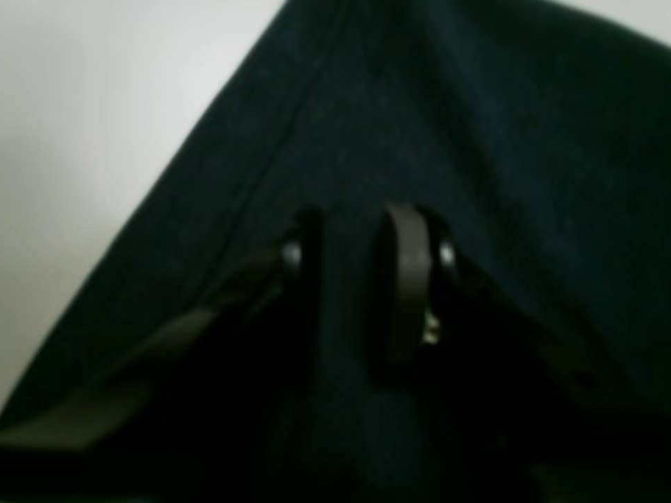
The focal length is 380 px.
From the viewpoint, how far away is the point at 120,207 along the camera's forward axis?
128 millimetres

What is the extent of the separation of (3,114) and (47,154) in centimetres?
2.5

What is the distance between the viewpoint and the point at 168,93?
13.5 centimetres

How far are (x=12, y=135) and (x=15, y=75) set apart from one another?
24 millimetres

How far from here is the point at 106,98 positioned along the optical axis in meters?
0.14

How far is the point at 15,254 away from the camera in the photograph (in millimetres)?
129

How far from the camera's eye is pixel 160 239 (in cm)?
12.4

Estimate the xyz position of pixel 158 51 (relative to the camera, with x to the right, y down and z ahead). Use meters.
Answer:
(-0.062, -0.071, 0.139)

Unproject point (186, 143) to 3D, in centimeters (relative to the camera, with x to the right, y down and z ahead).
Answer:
(-4.9, -3.6, 13.1)

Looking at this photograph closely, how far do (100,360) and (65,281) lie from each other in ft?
0.09

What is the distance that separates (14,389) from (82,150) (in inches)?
3.09

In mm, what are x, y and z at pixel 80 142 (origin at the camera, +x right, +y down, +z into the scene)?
(-86, -37, 134)

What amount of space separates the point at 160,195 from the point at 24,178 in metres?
0.05

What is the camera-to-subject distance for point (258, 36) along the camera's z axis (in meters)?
0.14

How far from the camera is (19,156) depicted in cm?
13.6

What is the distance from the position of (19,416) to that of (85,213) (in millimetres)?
64

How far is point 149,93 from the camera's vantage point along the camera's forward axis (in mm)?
136

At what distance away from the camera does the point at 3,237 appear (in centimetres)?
13.1
